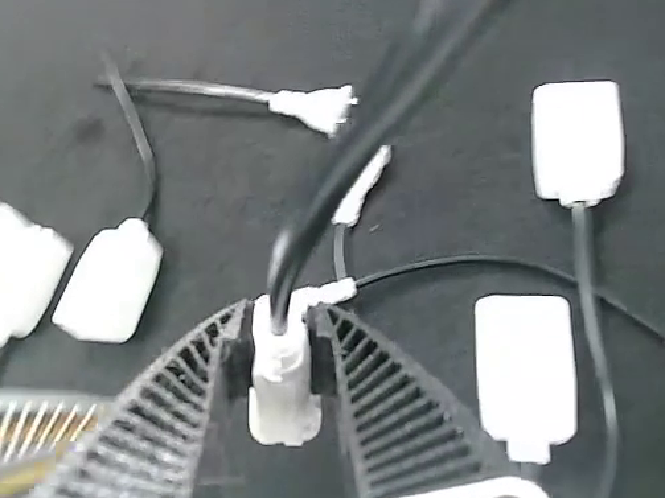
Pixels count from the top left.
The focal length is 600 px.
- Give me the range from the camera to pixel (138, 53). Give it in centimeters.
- The depth is 38.0 centimeters.
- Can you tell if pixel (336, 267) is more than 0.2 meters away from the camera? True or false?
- true
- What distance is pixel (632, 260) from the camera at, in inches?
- The depth is 9.2 inches.
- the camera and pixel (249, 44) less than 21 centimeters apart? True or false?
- false
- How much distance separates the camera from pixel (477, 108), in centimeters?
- I'd say 28.9 centimeters.
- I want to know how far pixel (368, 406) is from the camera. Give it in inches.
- Looks like 3.9 inches.
